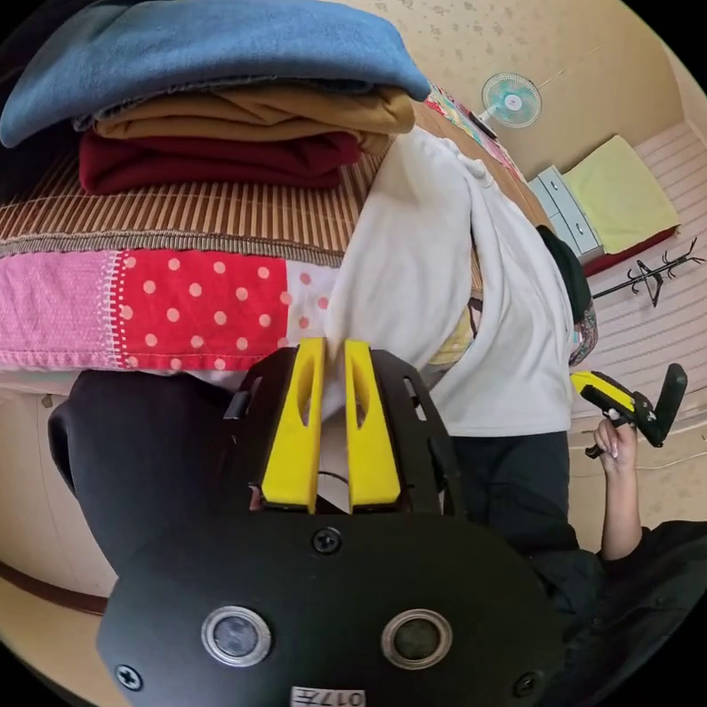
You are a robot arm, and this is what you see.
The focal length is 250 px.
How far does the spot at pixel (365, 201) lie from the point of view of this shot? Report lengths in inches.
About 8.4in.
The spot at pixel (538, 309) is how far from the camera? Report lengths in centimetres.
Its depth is about 37.9cm.
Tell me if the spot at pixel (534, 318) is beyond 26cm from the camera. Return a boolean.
true
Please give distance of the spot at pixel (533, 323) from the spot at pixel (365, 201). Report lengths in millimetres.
Estimated: 334mm.
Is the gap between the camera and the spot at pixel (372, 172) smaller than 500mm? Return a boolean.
true
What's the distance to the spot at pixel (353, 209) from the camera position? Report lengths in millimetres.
The camera is 205mm from the spot at pixel (353, 209).
